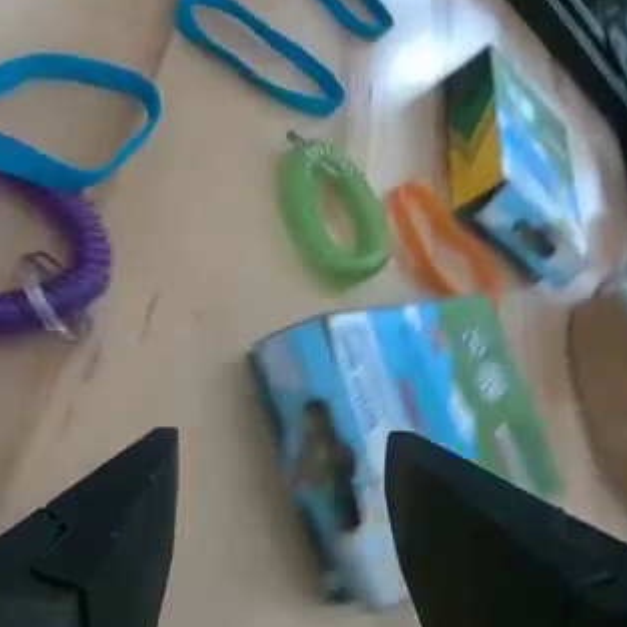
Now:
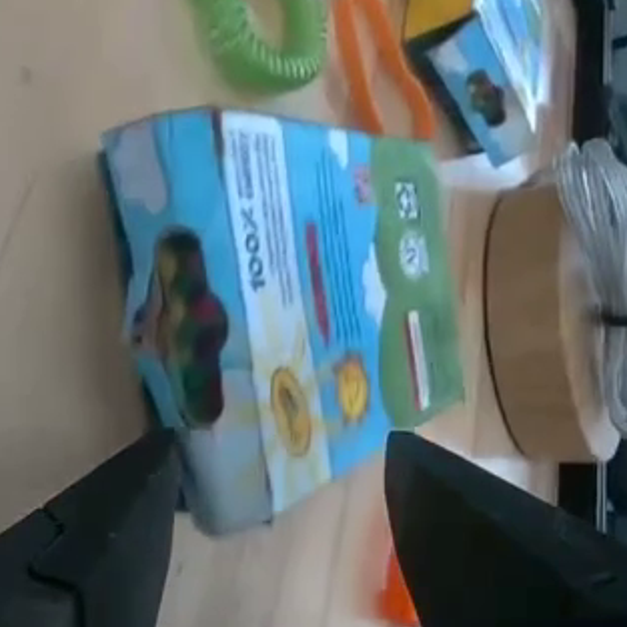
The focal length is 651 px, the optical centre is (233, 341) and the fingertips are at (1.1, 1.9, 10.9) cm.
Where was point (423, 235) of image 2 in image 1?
[496, 364]
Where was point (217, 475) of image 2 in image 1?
[365, 566]
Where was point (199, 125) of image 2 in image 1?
[315, 328]
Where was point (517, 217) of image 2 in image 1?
[592, 325]
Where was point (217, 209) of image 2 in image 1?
[336, 380]
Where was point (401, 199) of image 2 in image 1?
[469, 343]
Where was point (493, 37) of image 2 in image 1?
[525, 194]
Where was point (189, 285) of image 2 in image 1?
[326, 434]
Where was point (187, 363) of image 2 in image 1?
[331, 488]
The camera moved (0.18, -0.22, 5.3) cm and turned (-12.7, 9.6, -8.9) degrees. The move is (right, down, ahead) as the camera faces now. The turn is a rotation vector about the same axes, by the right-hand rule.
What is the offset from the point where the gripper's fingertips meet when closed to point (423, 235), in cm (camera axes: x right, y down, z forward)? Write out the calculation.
Match in image 1: (496, 364)
Lens distortion: small
With the camera's turn undone = (496, 364) rotated by (12.7, -9.6, 8.9) degrees = (383, 252)
Shift in x = 383 - 423 = -40 px
Pixels from centre = 383 - 233 = 150 px
Depth = (focal length · move right - pixels from centre · move ahead) / shift = (651 · 0.18 - 150 · 5.3) / (-40) = (117.18 - 795) / (-40) = -677.82 / (-40) = 16.9 cm
Right of the camera = (x - centre x) · depth / focal length = (423 - 233) · 16.9 / 651 = 4.9 cm
Down from the camera = (y - centre y) · depth / focal length = (235 - 341) · 16.9 / 651 = -2.8 cm
Offset = (right, down, depth) - fingertips = (4.9, -2.8, 16.9) - (1.1, 1.9, 10.9) = (3.8, -4.7, 6.0) cm
Would closing now pinch that exact spot? no
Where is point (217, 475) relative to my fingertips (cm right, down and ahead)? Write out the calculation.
Match in image 1: (365, 566)
Lens distortion: small
With the camera's turn undone = (365, 566) rotated by (12.7, -9.6, 8.9) degrees = (227, 420)
Shift in y = 420 - 475 = -55 px
Pixels from centre = 420 - 341 = 79 px
Depth = (focal length · move down - pixels from centre · move ahead) / shift = (651 · (-0.22) - 79 · 5.3) / (-55) = (-143.22 - 418.7) / (-55) = -561.92 / (-55) = 10.2 cm
Right of the camera = (x - centre x) · depth / focal length = (217 - 233) · 10.2 / 651 = -0.3 cm
Down from the camera = (y - centre y) · depth / focal length = (475 - 341) · 10.2 / 651 = 2.1 cm
Offset = (right, down, depth) - fingertips = (-0.3, 2.1, 10.2) - (1.1, 1.9, 10.9) = (-1.4, 0.2, -0.7) cm
Would closing now pinch that exact spot? yes
